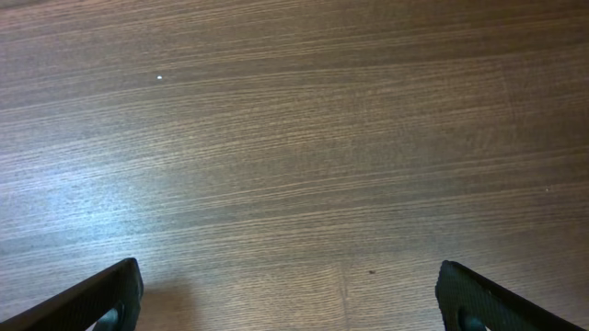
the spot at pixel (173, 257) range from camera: 25.7 cm
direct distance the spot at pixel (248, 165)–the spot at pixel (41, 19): 24.2 cm
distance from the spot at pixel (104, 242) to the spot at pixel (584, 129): 43.0 cm
